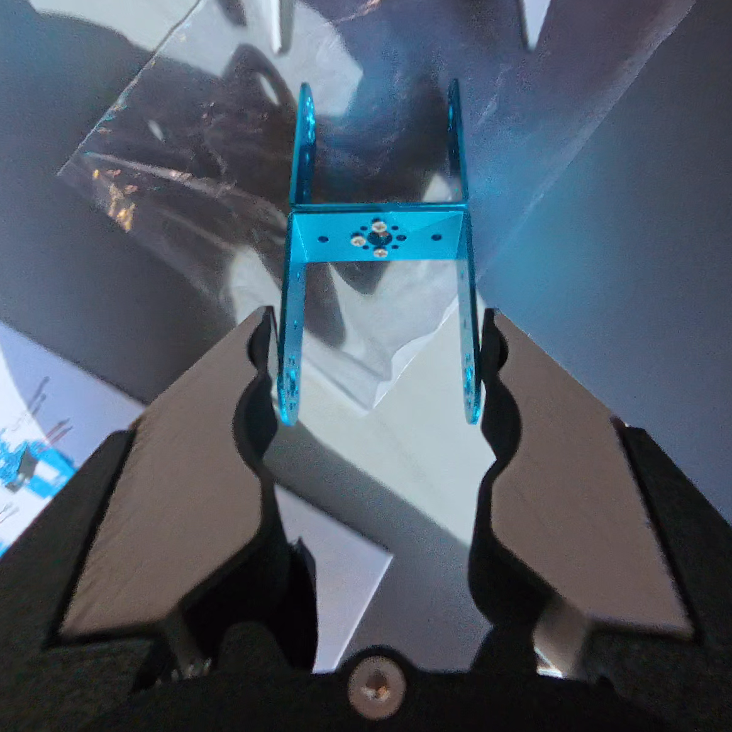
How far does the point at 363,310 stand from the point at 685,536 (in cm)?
13.9

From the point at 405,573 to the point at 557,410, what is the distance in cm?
10.7

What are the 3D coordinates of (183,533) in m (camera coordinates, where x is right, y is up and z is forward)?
(-0.025, -0.024, 0.073)

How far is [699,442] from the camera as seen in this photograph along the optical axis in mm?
166

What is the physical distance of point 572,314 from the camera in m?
0.179

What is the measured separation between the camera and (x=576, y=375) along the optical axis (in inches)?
6.93

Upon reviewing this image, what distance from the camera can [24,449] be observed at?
20.9cm

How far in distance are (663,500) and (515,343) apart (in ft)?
0.155

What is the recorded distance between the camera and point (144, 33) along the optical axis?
0.752 feet

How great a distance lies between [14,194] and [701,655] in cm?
28.0

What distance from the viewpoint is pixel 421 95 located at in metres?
0.201

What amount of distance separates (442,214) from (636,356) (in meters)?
0.086

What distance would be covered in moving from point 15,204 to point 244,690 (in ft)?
0.814

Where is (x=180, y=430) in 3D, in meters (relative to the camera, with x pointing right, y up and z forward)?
(-0.032, -0.011, 0.091)

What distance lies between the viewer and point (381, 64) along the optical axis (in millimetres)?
206

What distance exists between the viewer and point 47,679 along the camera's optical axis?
57mm

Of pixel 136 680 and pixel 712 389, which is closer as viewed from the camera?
pixel 136 680

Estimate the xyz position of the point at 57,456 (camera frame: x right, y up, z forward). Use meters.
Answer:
(-0.121, -0.036, 0.206)

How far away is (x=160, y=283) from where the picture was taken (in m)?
0.210
